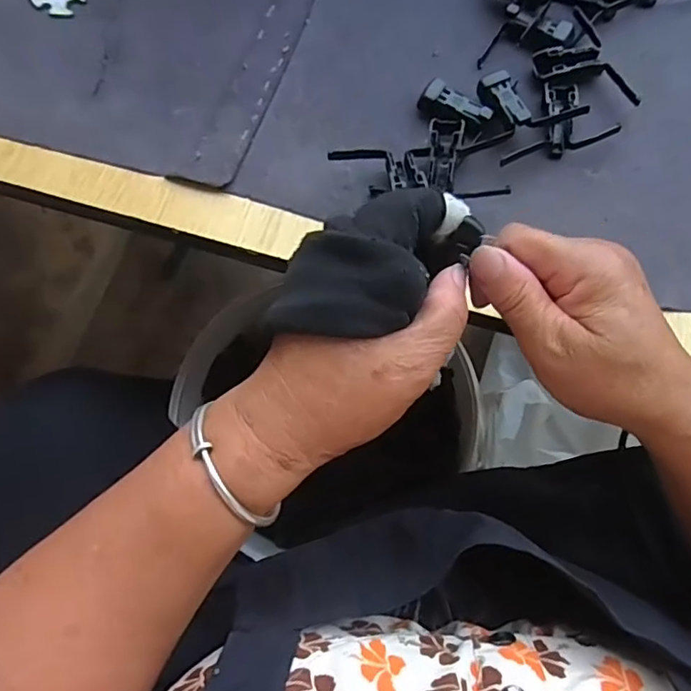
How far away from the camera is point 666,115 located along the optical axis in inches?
13.81

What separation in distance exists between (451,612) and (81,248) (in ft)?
2.34

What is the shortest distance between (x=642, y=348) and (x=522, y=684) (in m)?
0.15

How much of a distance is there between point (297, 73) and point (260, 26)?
0.05 meters

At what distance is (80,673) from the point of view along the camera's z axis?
0.745ft

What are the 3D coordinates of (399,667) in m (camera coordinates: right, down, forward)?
(0.024, 0.138, 0.240)

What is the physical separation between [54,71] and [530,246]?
0.35 m

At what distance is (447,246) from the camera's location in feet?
0.81

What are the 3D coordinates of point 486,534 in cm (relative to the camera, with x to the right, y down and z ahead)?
(6.6, 8.7, 25.6)

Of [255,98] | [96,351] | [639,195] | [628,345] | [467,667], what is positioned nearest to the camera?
[628,345]

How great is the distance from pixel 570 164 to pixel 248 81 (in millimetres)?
220

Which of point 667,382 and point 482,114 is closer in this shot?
point 667,382

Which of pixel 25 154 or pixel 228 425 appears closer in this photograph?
pixel 228 425

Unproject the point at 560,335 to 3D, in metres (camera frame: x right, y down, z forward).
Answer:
(0.090, -0.005, 0.227)

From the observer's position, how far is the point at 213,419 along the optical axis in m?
0.24

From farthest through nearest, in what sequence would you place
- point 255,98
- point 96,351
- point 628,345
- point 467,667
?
point 96,351, point 255,98, point 467,667, point 628,345

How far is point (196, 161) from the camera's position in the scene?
0.36 metres

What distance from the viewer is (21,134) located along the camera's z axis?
0.38 m

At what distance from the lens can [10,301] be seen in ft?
2.33

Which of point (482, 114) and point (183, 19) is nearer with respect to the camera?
point (482, 114)

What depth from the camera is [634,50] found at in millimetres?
370

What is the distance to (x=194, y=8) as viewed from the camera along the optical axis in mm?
400

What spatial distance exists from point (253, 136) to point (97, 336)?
1.916 feet
